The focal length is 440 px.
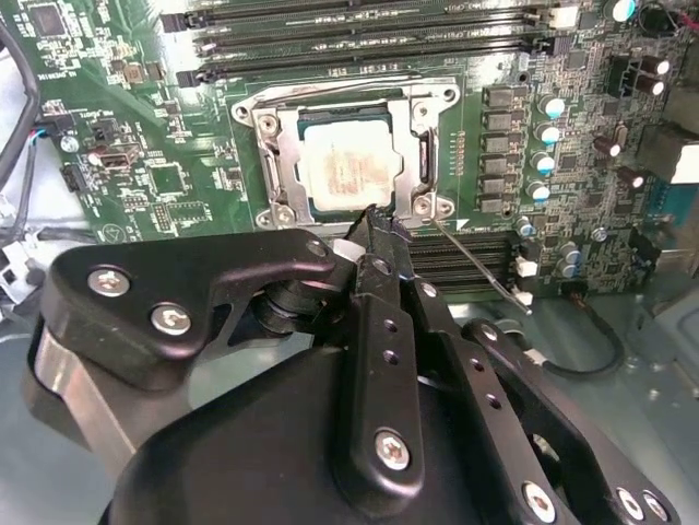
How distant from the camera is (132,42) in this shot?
0.184 m

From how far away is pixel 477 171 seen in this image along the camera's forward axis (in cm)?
21.1

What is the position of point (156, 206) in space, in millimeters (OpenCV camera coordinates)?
(-100, -28, 226)

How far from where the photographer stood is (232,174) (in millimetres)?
215

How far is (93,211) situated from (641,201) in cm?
28.5

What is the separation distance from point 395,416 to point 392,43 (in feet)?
0.529

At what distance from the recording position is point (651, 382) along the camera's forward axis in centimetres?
19.5

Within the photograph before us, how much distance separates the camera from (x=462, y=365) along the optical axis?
0.089m

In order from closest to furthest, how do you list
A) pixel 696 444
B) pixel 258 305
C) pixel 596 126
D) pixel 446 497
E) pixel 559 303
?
1. pixel 446 497
2. pixel 258 305
3. pixel 696 444
4. pixel 596 126
5. pixel 559 303

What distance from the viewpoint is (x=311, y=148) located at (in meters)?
0.198

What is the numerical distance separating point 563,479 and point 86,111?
0.757 feet

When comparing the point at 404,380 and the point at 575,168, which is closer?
the point at 404,380

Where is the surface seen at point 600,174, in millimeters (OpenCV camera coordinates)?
(124, -42, 210)

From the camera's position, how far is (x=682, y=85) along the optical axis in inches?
7.17

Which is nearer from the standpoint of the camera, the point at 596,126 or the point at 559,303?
the point at 596,126

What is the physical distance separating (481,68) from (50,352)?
0.185 meters

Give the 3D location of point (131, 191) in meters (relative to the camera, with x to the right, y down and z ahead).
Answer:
(-0.111, -0.035, 0.222)

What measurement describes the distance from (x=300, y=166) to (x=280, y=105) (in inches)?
1.13

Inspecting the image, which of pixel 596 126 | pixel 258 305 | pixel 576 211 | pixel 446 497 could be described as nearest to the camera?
pixel 446 497

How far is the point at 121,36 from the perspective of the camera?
0.598ft

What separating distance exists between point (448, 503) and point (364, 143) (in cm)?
15.9

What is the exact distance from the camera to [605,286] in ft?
0.808

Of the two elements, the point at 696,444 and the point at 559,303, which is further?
the point at 559,303
